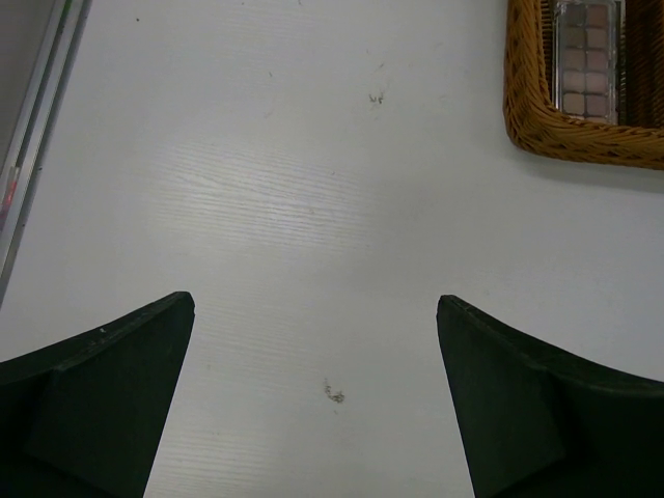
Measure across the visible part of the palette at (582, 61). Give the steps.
True size ≈ 5.8 cm
Opposite edges: (556, 61), (617, 62)
Size in the image = √((617 - 556)² + (62 - 61)²) = 61 px
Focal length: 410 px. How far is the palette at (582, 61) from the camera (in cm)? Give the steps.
Depth = focal length · true size / size in the image = 410 · 5.8 / 61 = 39.0 cm
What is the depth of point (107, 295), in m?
0.336
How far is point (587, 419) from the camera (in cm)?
6.3
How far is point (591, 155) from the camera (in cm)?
36.8
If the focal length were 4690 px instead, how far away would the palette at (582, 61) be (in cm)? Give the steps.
Depth = focal length · true size / size in the image = 4690 · 5.8 / 61 = 445.9 cm
